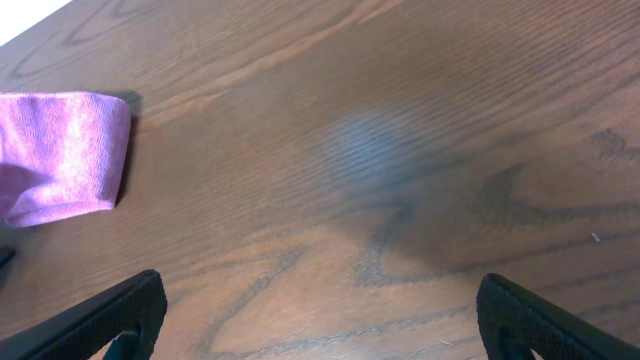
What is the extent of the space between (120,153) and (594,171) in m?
0.394

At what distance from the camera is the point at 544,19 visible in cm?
24.1

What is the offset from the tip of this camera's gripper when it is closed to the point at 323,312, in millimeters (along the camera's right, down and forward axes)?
(5, 56, 125)

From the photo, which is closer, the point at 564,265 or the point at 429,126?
the point at 564,265

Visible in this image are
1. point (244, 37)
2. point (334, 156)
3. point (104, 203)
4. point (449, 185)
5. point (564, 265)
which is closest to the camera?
point (564, 265)

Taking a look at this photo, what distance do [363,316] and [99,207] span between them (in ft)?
0.910

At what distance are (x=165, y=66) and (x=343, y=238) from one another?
0.297 meters

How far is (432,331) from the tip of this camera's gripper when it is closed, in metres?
0.135

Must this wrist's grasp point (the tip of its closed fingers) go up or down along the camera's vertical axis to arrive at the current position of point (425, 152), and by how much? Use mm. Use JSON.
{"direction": "up", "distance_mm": 54}

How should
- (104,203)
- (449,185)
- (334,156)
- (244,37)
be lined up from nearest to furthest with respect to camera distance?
(449,185) < (334,156) < (104,203) < (244,37)

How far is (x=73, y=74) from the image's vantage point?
0.439 meters

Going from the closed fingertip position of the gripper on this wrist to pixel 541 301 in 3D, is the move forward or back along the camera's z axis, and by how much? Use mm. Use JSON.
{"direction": "back", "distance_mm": 21}

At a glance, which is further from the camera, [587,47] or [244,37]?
[244,37]

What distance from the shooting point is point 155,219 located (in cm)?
29.8

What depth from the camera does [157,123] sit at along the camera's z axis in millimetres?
345

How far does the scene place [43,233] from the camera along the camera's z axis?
345 millimetres

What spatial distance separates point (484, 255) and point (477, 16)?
0.191 meters

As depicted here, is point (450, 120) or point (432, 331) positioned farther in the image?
point (450, 120)

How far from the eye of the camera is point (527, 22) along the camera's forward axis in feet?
0.801

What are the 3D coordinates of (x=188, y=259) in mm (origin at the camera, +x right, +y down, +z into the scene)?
(-108, 68, 271)

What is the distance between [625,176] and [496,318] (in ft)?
0.583

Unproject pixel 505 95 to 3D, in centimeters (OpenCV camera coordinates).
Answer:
(13.5, -6.0, 23.1)

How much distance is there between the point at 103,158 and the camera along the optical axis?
31.4 centimetres

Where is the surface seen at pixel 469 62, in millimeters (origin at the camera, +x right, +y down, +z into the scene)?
(118, -90, 249)

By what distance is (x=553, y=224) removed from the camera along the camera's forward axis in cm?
19.4

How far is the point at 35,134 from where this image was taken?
33.2 centimetres

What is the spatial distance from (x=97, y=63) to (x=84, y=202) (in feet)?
0.733
